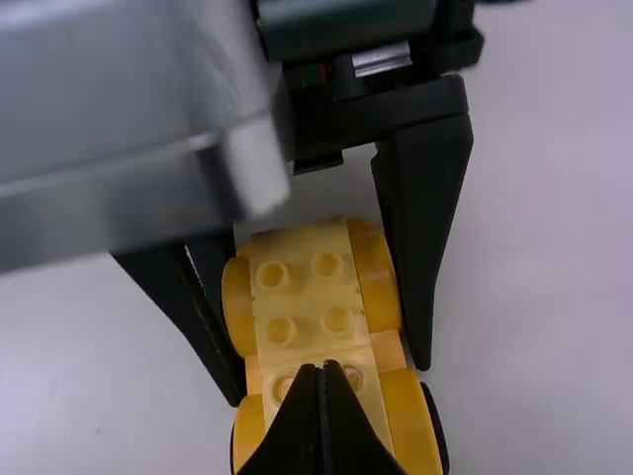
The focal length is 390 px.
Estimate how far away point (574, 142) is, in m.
0.17
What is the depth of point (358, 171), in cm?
17.7
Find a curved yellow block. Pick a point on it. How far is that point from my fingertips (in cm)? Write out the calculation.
Where the fingertips would meet: at (320, 384), depth ≈ 9.5 cm
Curved yellow block: at (235, 277), depth ≈ 11.7 cm
Forward = object depth − fingertip depth = 11.7 − 9.5 = 2.2 cm
Right of the fingertips ≈ -2.5 cm
Down from the fingertips ≈ -2.4 cm
Straight-line distance = √(forward² + right² + down²) = √(2.2² + (-2.5)² + (-2.4)²) = 4.1 cm
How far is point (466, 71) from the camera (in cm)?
19.2
